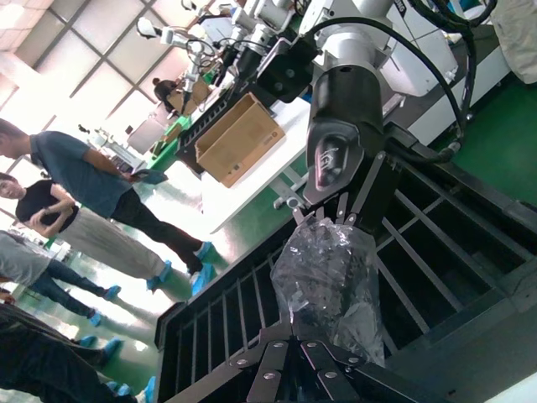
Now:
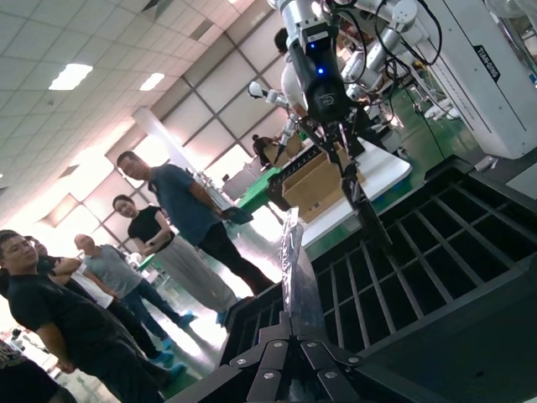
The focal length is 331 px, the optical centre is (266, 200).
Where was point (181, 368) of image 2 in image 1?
[117, 343]
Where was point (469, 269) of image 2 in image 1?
[433, 276]
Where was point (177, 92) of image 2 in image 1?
[47, 30]
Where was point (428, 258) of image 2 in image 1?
[380, 254]
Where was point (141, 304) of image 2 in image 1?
[55, 286]
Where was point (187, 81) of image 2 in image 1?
[58, 16]
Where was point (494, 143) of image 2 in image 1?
[402, 80]
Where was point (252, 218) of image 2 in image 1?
[166, 178]
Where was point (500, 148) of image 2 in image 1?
[407, 85]
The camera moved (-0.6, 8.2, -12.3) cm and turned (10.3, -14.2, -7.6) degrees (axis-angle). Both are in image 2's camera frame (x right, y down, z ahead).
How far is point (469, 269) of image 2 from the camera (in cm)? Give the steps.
Same point in image 1: (433, 276)
Lens distortion: small
With the camera's turn undone = (433, 276) rotated by (-10.3, 14.2, 7.6) degrees = (552, 398)
Shift in y = 398 - 269 = 129 px
Pixels from centre = 398 - 200 = 198 px
Depth = (focal length * move down - pixels from centre * move ahead) / shift = (331 * 8.2 - 198 * (-12.3)) / 129 = (2714.2 - (-2435.4)) / 129 = 5149.6 / 129 = 39.9 cm
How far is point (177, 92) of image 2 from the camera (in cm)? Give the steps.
Same point in image 1: (47, 30)
Lens distortion: small
With the camera's turn undone = (47, 30) rotated by (-10.3, 14.2, 7.6) degrees = (176, 96)
Shift in y = 96 - 92 = 4 px, too small to triangulate
Estimated depth ~ 656.9 cm
